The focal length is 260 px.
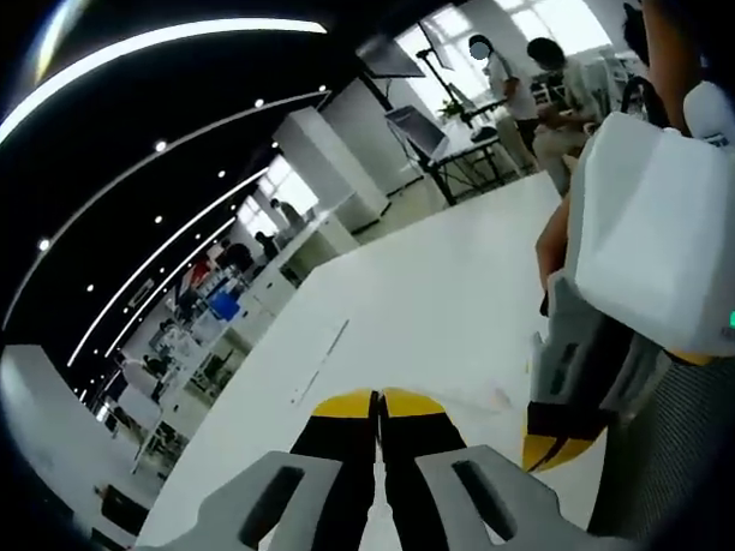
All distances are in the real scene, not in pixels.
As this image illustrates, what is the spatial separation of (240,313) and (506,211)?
2.368 m

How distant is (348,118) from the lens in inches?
171.05

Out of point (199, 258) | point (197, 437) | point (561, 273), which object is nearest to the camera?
point (561, 273)

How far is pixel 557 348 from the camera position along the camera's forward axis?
88mm

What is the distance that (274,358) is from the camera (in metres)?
0.821

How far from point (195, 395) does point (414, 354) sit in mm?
2198

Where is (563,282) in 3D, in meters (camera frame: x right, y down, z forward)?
(0.076, 0.003, 0.078)

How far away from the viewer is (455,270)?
1.762 ft

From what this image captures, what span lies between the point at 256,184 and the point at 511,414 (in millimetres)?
6767

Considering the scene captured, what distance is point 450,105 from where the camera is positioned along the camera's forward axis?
2529 millimetres

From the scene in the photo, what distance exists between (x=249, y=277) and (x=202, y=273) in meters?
2.966

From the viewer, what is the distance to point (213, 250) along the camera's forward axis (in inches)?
232.81

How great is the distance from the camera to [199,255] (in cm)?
566.2

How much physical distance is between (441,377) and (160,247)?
19.293 ft

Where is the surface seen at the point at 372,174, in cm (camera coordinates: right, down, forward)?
(10.8, -209.8, 501.8)

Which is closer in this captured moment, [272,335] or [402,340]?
[402,340]

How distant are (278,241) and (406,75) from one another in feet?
12.773

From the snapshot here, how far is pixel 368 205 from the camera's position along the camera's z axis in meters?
4.526

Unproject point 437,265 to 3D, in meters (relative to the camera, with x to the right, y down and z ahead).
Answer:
(0.170, -0.023, 0.602)

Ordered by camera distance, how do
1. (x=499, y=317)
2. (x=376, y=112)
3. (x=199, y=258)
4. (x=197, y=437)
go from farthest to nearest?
(x=199, y=258)
(x=376, y=112)
(x=197, y=437)
(x=499, y=317)

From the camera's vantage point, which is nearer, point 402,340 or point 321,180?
point 402,340

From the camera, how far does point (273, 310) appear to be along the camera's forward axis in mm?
2479

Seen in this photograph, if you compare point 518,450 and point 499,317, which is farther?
point 499,317
